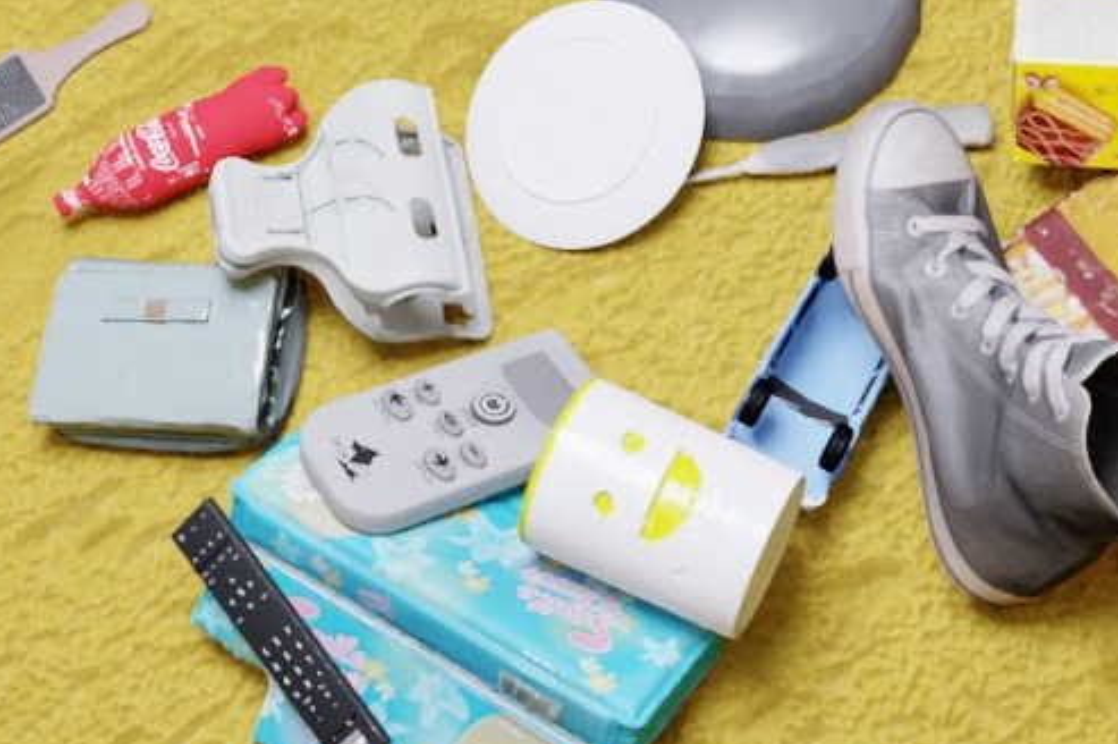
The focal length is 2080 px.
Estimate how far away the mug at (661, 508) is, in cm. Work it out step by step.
Edge pixels: (540, 452), (779, 562)
Actual size ≈ 11.8 cm
Size in the image = √((779 - 540)² + (562 - 452)²) = 263 px
Depth = focal length × actual size / size in the image = 2080 × 11.8 / 263 = 93.3 cm
